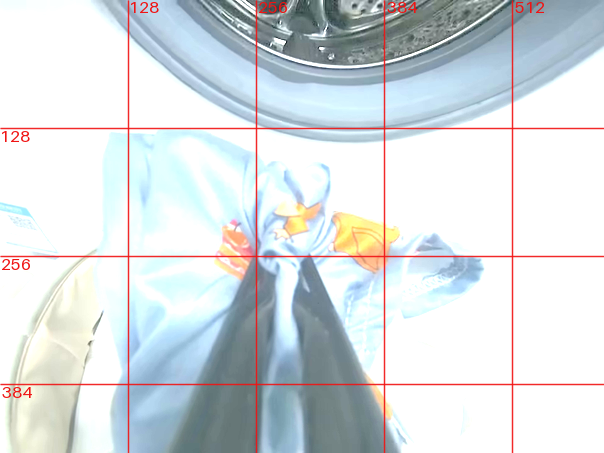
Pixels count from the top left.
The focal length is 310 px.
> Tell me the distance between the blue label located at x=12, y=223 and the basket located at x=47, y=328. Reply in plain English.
Straight line: 20.6cm.
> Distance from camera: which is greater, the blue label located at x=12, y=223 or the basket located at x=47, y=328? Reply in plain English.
The blue label is further.
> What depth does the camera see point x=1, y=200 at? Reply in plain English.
Close to 30.9cm.
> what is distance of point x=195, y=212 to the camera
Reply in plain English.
9.6cm, roughly.
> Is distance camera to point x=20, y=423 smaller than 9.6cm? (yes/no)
No.
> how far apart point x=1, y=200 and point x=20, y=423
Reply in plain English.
They're about 23.9cm apart.
